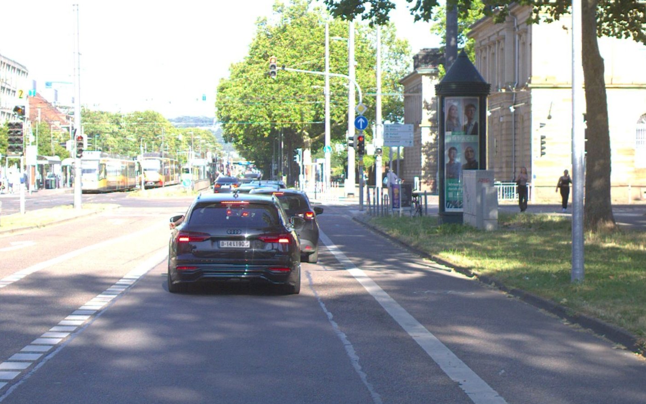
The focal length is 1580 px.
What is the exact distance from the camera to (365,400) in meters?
11.7

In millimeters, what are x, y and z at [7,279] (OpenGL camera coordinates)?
(-4853, -1188, -24258)

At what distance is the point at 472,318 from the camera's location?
62.2 feet

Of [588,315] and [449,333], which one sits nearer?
[449,333]

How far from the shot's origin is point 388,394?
12.1 metres

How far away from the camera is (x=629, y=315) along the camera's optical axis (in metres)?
17.5

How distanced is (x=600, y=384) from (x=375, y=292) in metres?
10.4

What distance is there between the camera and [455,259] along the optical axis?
3166 centimetres

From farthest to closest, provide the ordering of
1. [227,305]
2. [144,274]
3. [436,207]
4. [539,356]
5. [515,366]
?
[436,207]
[144,274]
[227,305]
[539,356]
[515,366]

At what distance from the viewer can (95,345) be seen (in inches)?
598

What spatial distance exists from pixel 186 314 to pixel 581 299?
16.4ft

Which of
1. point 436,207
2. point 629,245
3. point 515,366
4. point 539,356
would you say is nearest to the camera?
point 515,366

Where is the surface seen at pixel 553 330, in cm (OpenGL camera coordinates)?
(255, -141, -1754)

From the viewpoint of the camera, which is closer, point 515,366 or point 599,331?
point 515,366

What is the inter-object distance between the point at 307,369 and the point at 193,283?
29.1ft

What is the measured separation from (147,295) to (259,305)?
90.4 inches

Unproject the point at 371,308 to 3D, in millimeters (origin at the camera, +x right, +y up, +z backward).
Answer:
(619, -1345, -20252)

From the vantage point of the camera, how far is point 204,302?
20554 millimetres

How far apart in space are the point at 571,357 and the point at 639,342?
0.99m

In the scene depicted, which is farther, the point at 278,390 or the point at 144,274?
the point at 144,274

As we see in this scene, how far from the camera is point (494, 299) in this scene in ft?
72.4

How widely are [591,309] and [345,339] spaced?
3.68 m

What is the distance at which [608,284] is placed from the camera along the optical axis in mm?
21597
